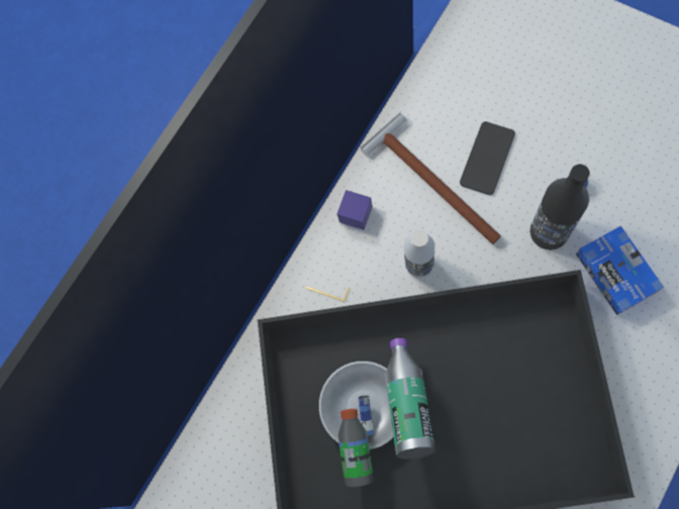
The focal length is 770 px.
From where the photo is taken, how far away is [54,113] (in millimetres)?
2383

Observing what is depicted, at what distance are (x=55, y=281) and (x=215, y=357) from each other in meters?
0.555

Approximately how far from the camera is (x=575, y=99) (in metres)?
1.569

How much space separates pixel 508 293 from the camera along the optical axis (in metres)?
1.467

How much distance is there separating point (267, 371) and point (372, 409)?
20.8 centimetres

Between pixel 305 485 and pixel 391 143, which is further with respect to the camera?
pixel 391 143

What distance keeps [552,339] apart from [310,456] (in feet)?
1.637

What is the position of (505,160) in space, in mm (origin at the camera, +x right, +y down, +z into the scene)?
(334, -190, 1539)

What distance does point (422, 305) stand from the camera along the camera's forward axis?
1467mm

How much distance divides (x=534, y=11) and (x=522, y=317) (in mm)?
667

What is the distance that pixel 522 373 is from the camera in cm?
142.2

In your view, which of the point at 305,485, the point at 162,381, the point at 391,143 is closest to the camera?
the point at 305,485

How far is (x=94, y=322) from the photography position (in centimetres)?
135.5

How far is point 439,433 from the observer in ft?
4.614

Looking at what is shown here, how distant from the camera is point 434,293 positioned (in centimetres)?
140.8

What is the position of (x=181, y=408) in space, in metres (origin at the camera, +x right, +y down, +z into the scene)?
(-0.410, 0.400, 2.004)

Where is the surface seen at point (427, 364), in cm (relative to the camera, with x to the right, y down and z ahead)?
(16.6, 20.6, 144.4)

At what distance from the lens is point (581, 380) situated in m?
1.408

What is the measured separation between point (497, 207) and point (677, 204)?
34.5 cm

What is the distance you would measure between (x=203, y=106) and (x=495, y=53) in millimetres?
656

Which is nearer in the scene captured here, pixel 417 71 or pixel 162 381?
pixel 417 71

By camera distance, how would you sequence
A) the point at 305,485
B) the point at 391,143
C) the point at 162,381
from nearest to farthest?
the point at 305,485, the point at 391,143, the point at 162,381

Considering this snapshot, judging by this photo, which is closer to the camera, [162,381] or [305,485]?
[305,485]
